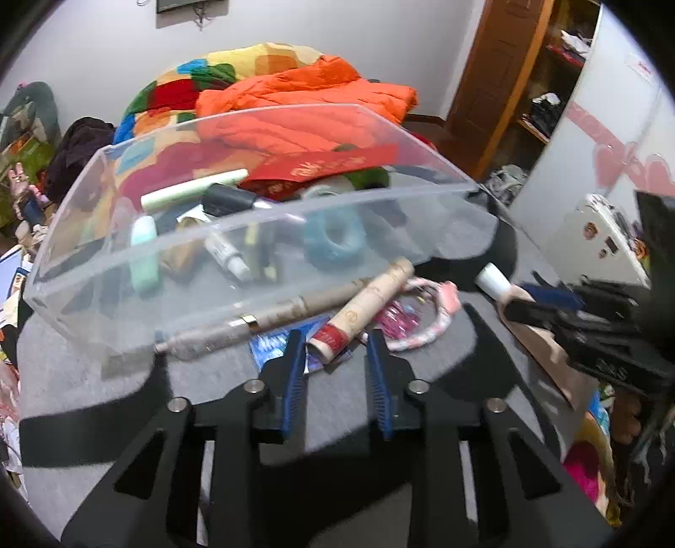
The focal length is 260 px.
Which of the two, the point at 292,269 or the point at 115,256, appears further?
the point at 292,269

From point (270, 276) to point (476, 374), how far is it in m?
0.14

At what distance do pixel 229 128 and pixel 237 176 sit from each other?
0.152 feet

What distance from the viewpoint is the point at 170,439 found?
47mm

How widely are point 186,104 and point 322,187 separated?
2.092ft

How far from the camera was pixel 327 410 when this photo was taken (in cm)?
11.7

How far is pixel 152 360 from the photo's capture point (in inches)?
4.60

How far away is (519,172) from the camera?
3.935 feet

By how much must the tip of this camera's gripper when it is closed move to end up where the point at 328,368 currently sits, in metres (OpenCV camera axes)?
(-0.005, 0.017, 0.002)

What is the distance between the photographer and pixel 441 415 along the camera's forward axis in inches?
2.47

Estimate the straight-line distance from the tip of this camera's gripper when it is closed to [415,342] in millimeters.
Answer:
47

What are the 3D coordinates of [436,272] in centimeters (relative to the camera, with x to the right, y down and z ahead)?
(7.6, 0.0, 19.0)

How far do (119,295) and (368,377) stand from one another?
13.2cm

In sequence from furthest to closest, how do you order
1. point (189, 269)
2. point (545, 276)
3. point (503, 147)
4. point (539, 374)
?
point (503, 147) → point (545, 276) → point (539, 374) → point (189, 269)

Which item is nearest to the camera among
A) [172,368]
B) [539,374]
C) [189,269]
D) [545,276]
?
[189,269]

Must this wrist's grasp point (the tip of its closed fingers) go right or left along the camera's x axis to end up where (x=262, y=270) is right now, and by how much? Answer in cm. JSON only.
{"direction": "left", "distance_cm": 3.6}

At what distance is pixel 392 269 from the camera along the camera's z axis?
16.0 cm

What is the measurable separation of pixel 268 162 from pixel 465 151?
2269 mm

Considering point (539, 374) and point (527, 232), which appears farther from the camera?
point (527, 232)

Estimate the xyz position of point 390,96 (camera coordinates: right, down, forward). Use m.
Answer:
(0.110, -0.367, 0.445)

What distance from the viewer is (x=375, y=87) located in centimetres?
47.5

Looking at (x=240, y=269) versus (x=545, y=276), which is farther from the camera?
(x=545, y=276)

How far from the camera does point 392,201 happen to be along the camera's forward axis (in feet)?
0.40

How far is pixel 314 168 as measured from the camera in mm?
185

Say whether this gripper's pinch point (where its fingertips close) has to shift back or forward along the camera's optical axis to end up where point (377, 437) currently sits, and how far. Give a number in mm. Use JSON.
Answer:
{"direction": "back", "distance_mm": 21}

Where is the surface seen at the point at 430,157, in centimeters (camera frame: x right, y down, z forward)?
(6.6, -8.2, 16.5)

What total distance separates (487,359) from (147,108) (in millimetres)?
849
